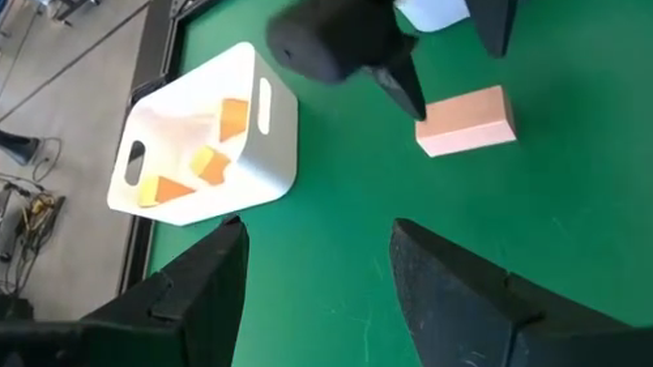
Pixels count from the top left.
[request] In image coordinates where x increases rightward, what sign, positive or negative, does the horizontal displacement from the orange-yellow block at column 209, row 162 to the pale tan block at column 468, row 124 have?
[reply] Positive
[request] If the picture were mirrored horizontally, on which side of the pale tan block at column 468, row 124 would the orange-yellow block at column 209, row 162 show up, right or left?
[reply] Right
